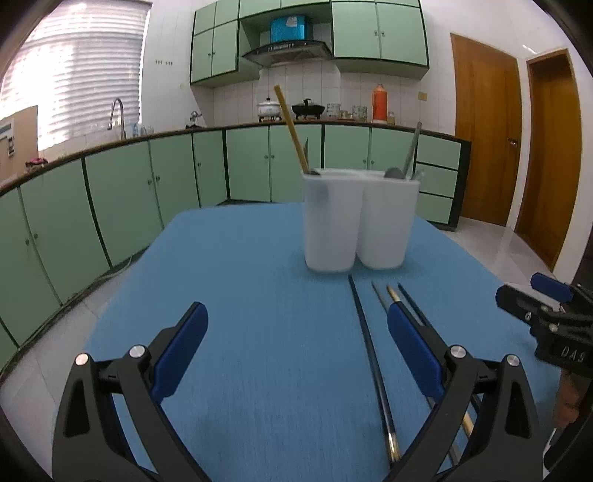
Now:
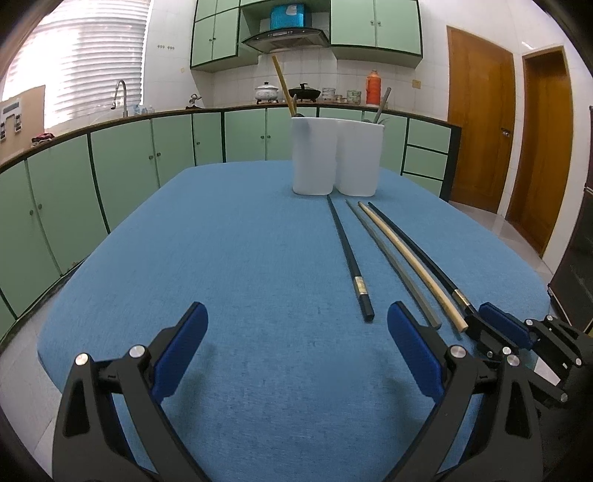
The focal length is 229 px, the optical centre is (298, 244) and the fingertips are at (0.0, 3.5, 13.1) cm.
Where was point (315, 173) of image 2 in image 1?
[333, 245]
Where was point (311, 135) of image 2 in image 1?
[330, 198]
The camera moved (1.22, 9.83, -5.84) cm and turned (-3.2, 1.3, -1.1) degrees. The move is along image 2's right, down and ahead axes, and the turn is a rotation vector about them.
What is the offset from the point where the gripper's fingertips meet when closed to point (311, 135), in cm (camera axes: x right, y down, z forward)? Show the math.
In image 1: (330, 198)
Lens distortion: too large to triangulate
Estimated depth ≈ 31.0 cm
Right of the camera ≈ 2.0 cm
Down from the camera ≈ -16.1 cm
Offset = (right, down, depth) − fingertips = (2.0, -16.1, 31.0) − (0.0, 3.5, 13.1) = (2.0, -19.6, 17.9) cm
Between the fingers? no
